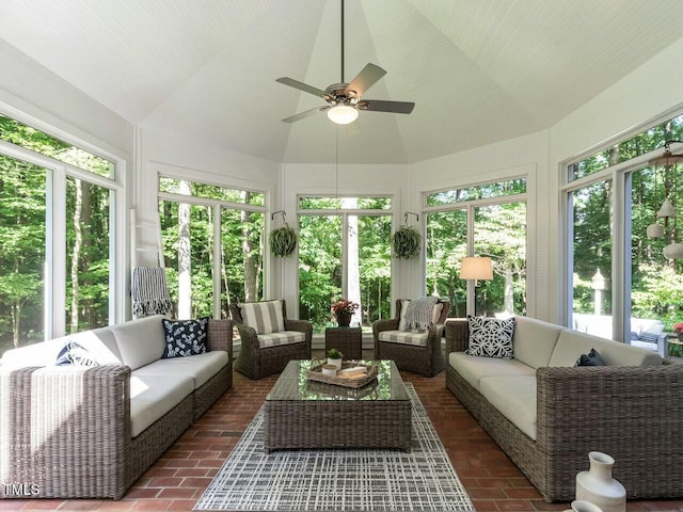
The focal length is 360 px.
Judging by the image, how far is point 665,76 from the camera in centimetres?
272

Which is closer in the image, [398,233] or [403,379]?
[403,379]

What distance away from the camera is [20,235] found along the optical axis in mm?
2787

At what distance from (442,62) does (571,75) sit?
4.42ft

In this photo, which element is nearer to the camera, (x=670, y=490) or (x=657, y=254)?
(x=670, y=490)

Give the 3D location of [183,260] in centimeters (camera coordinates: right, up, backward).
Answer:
(-210, -6, -474)

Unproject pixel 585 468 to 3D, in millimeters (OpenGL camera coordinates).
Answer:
(1367, -1193, -2006)

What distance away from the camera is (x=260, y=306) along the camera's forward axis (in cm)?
470

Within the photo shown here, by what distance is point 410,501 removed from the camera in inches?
78.0

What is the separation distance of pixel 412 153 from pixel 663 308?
365cm

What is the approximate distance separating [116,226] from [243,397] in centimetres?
236

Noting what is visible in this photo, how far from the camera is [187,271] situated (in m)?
4.78

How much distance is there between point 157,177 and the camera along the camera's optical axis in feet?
14.5

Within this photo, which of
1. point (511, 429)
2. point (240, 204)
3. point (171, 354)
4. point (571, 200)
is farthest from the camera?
point (240, 204)

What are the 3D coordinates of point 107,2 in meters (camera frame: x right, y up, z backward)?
(-1.84, 1.99, -2.80)

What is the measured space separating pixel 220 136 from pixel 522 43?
3.69 metres

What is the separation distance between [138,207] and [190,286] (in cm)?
120

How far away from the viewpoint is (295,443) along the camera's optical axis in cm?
248

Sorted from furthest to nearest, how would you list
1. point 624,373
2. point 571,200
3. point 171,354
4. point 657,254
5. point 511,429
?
1. point 571,200
2. point 171,354
3. point 657,254
4. point 511,429
5. point 624,373

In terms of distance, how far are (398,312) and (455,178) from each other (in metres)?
2.14

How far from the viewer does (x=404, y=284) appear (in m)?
5.73

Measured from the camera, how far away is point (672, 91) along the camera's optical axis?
2.65m

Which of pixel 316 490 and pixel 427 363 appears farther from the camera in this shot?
pixel 427 363
